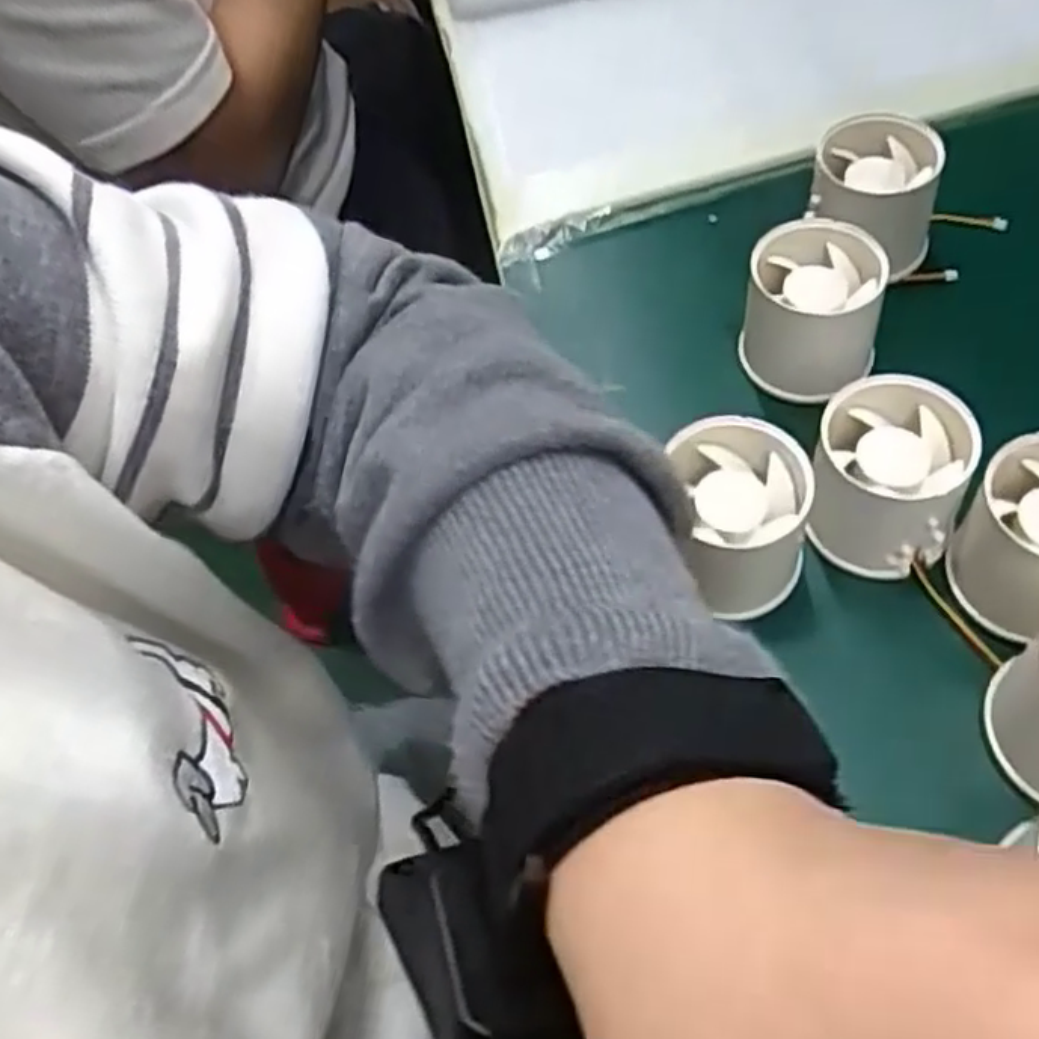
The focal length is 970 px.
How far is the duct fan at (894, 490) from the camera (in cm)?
34.3
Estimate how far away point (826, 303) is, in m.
0.36
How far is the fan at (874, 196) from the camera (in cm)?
42.4
